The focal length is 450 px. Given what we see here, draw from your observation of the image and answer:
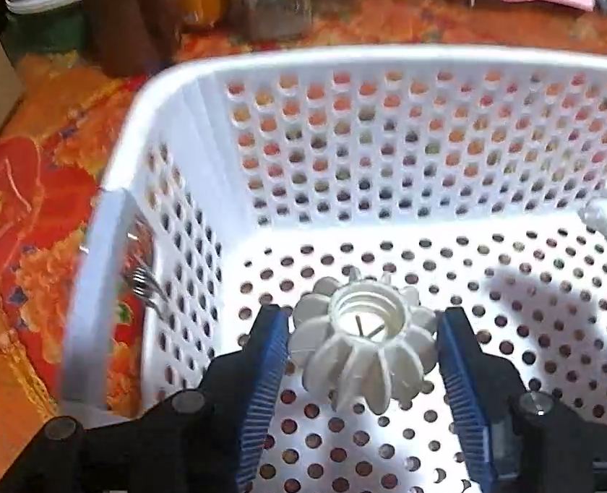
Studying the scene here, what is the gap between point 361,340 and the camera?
113 mm

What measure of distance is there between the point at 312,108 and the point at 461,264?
123 mm

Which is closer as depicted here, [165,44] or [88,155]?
[88,155]

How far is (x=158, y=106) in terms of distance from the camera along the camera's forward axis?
164mm

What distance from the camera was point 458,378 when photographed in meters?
0.09

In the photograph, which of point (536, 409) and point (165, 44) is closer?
point (536, 409)

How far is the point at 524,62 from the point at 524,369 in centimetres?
15.4

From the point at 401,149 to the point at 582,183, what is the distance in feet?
0.40

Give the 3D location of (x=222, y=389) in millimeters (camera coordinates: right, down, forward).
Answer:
(-17, 29, 87)

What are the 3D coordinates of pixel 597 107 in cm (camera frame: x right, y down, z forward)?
(15.0, -7.0, 18.4)

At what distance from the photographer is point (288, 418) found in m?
0.21

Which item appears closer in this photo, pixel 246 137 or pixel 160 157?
pixel 160 157

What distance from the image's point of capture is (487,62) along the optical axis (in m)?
0.17

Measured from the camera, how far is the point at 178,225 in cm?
18.7

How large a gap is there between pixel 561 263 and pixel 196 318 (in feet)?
0.68

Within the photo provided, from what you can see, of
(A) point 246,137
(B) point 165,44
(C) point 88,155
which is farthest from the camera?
(B) point 165,44

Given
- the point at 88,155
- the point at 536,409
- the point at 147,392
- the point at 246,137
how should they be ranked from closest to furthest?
the point at 536,409, the point at 147,392, the point at 246,137, the point at 88,155

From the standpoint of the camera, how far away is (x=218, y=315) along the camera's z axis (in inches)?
9.19

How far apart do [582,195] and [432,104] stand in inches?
5.11

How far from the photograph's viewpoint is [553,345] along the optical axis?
0.21m

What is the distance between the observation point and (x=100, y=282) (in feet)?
0.41

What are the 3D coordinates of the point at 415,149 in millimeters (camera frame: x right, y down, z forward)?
(56, -49, 215)

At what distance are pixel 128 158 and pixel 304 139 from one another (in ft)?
0.29
